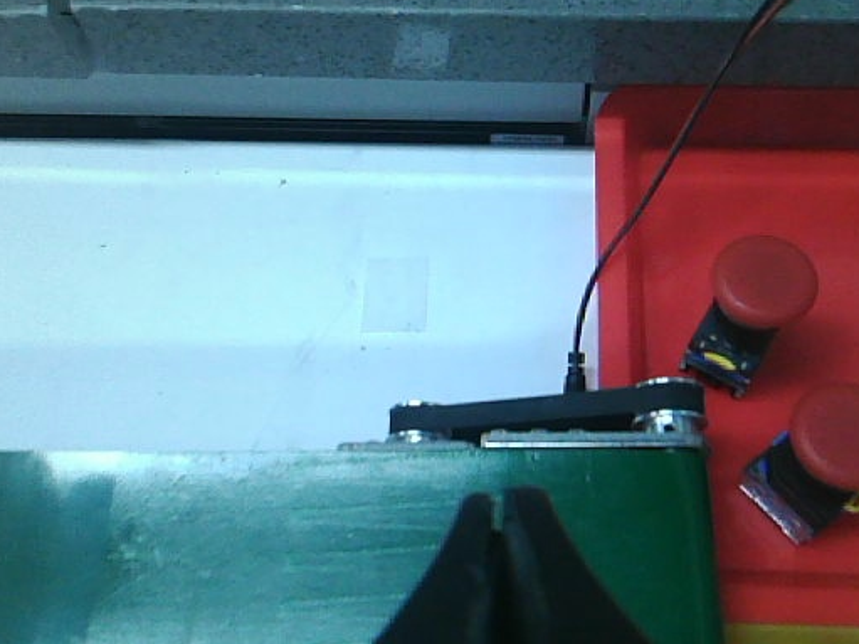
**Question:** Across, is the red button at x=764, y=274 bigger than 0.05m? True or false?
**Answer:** False

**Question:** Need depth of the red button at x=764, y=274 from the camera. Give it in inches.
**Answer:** 12.0

